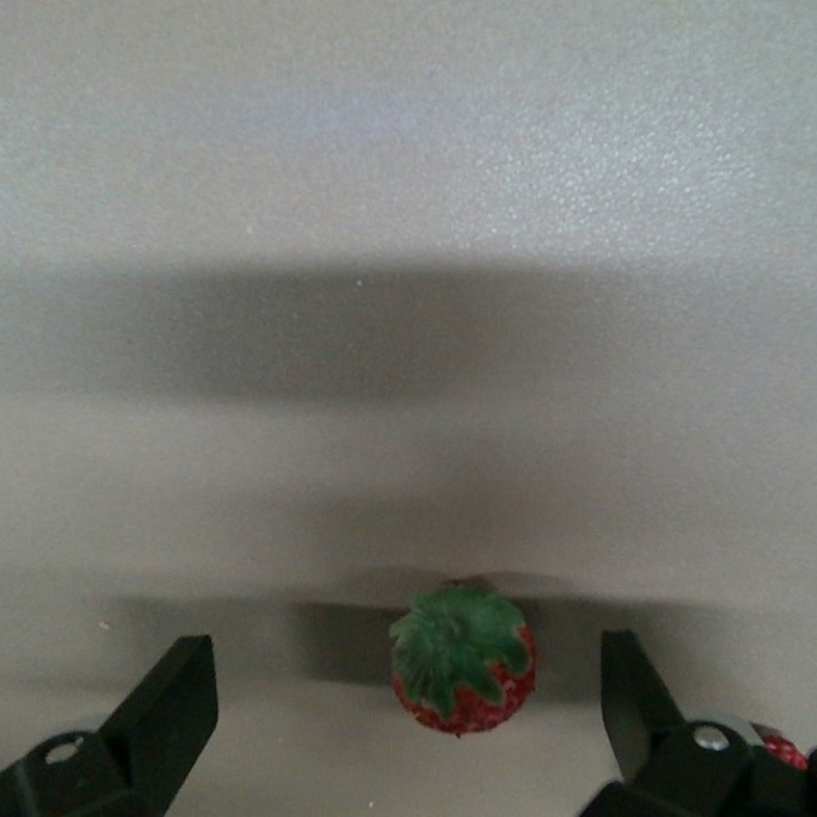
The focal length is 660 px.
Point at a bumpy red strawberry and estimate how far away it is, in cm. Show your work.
Position in the image: (462, 651)
Edges: (459, 584), (468, 731)
Size in the image = sqrt((468 - 459)**2 + (731 - 584)**2) = 147 px
Physical size ~ 3.2 cm
Depth = focal length * physical size / size in the image = 660 * 3.2 / 147 = 14.4 cm
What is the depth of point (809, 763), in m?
0.10
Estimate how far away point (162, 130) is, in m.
0.14
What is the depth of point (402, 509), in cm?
15.7
